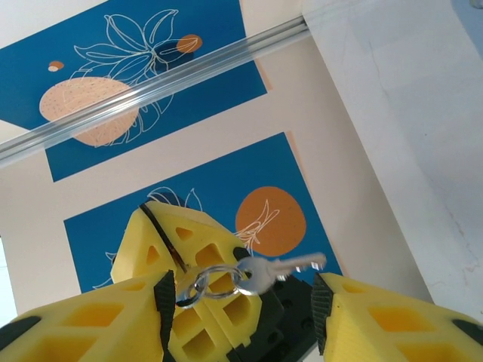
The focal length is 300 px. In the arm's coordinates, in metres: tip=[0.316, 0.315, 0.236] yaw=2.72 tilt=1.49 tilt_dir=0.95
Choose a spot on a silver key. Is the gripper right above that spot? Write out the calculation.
Silver key: at (264, 273)
Going straight down, the gripper lands at: (244, 286)
Error right in the image ≈ 0.007 m
Error up in the image ≈ -0.016 m, ignoring height (the point only appears above the landing spot because of the viewpoint)
Image right, in the arm's axes = (cos(yaw), sin(yaw)) = (cos(2.72), sin(2.72)) = (-0.912, 0.409)
Image up, in the arm's axes = (-sin(yaw), cos(yaw)) = (-0.409, -0.912)
Move = error right × image right + error up × image up = 0.007 × (-0.912, 0.409) + (-0.016) × (-0.409, -0.912) = (0.000, 0.017) m
New position = tip + move = (0.316, 0.315) + (0.000, 0.017) = (0.316, 0.332) m
Distance to move = √(0.000² + 0.017²) = 0.017 m
Lined up (within 0.02 m)? 0.017 < 0.02, so yes
